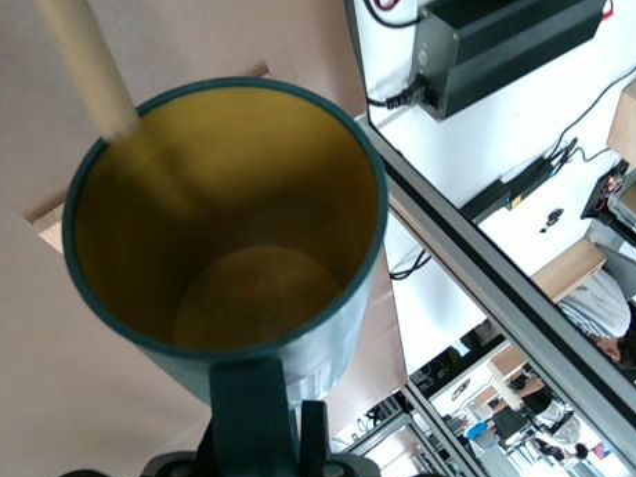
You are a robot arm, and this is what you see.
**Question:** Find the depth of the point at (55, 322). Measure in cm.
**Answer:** approximately 54.5 centimetres

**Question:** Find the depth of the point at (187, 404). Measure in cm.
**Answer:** approximately 87.2 centimetres

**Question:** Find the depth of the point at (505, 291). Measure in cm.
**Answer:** approximately 48.4 centimetres

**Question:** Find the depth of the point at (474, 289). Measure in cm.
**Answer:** approximately 49.8 centimetres

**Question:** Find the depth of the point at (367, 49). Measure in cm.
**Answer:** approximately 54.3 centimetres

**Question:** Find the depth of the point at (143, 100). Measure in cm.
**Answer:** approximately 42.2 centimetres

